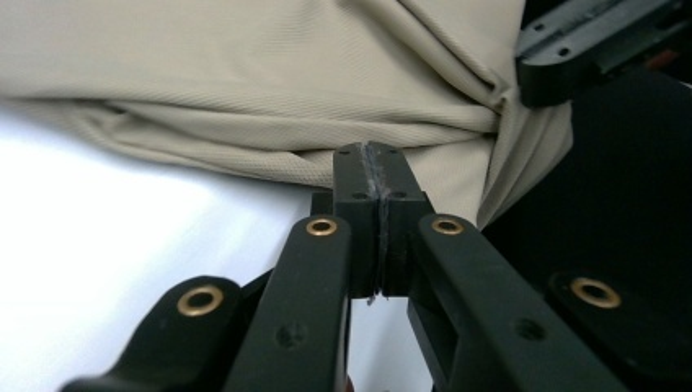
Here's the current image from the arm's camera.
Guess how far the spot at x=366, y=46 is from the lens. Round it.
15 centimeters.
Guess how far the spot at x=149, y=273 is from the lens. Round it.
11 centimeters.
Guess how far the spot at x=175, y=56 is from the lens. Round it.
14 centimeters.
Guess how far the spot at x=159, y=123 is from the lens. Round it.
12 centimeters.
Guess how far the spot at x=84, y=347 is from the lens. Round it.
10 centimeters.
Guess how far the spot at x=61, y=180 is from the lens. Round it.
12 centimeters.
